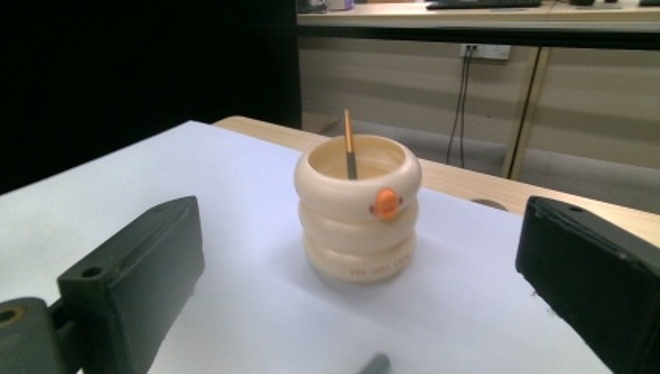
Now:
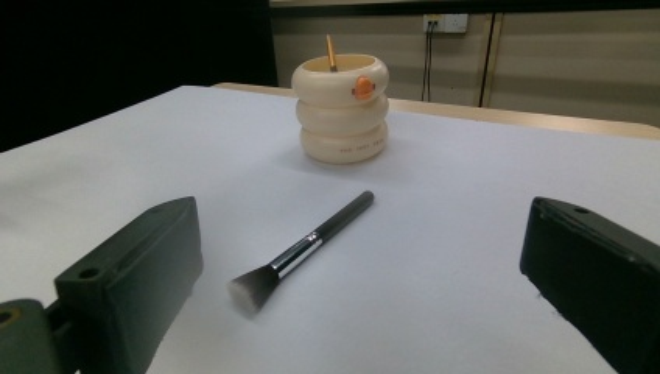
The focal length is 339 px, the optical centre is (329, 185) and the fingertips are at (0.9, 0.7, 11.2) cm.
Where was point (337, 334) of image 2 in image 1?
out of view
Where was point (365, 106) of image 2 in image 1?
[387, 221]
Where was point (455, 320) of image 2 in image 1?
out of view
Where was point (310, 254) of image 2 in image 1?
out of view
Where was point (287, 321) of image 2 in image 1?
out of view
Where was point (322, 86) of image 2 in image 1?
[332, 195]
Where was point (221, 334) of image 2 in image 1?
out of view
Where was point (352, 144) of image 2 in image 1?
[367, 264]
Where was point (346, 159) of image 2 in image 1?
[358, 279]
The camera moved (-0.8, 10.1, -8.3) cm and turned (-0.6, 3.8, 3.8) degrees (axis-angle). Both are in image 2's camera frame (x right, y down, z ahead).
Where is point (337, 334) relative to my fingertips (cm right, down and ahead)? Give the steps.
In image 1: out of view, so can't triangulate
Depth ~ 20.0 cm
Right of the camera = (x - centre x) * depth / focal length = (337 - 329) * 20.0 / 339 = 0.5 cm
Down from the camera = (y - centre y) * depth / focal length = (334 - 185) * 20.0 / 339 = 8.8 cm
From the fingertips = (right, down, depth) - fingertips = (0.5, 8.8, 20.0) - (0.9, 0.7, 11.2) = (-0.4, 8.1, 8.8) cm
If I closed now, would that point be between the fingertips? no
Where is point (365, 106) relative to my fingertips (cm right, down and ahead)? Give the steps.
In image 1: (387, 221)
Lens distortion: small
With the camera's turn undone = (387, 221) rotated by (0.6, -3.8, -3.8) degrees = (366, 214)
Parallax in y = 214 - 106 = 108 px
Pixels from centre = 214 - 185 = 29 px
Depth = (focal length * move down - pixels from centre * move ahead) / parallax = (339 * 10.1 - 29 * (-8.3)) / 108 = (3423.9 - (-240.7)) / 108 = 3664.6 / 108 = 33.9 cm
Right of the camera = (x - centre x) * depth / focal length = (365 - 329) * 33.9 / 339 = 3.6 cm
Down from the camera = (y - centre y) * depth / focal length = (106 - 185) * 33.9 / 339 = -7.9 cm
From the fingertips = (right, down, depth) - fingertips = (3.6, -7.9, 33.9) - (0.9, 0.7, 11.2) = (2.7, -8.6, 22.7) cm
If I closed now, would that point be between the fingertips? no
